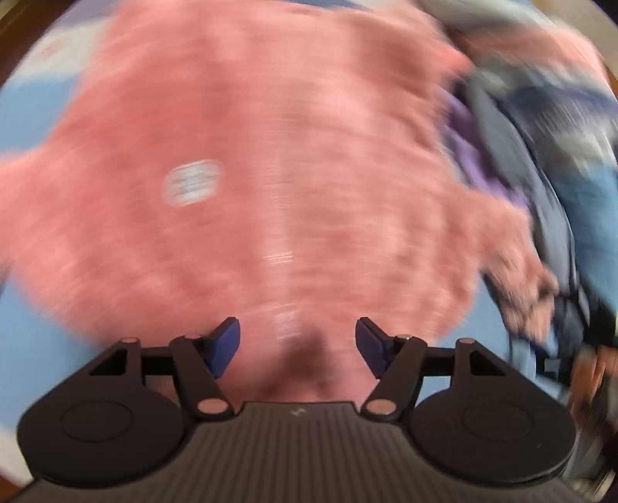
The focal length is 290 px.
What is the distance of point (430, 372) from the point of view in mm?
87

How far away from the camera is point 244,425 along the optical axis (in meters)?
0.055

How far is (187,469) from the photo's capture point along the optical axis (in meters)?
0.039

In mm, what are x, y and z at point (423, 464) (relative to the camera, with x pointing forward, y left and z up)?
(41, -23, -40)

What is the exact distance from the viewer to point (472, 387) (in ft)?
0.201

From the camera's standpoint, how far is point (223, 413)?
0.192 ft

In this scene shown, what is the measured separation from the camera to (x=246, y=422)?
0.056 meters

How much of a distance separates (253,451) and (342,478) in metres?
0.018

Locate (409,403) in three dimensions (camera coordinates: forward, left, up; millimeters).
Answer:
(62, -27, -37)

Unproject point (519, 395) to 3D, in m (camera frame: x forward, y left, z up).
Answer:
(0.053, -0.058, -0.037)

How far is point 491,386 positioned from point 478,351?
0.080 feet

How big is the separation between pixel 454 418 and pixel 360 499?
0.030 m

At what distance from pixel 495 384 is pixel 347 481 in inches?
1.97

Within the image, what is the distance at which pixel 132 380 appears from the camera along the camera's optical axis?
0.211ft

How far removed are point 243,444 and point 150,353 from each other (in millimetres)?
54

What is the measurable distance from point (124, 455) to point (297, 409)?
0.041 m

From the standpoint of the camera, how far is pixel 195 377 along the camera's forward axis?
0.072m

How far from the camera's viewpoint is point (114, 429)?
0.045 meters
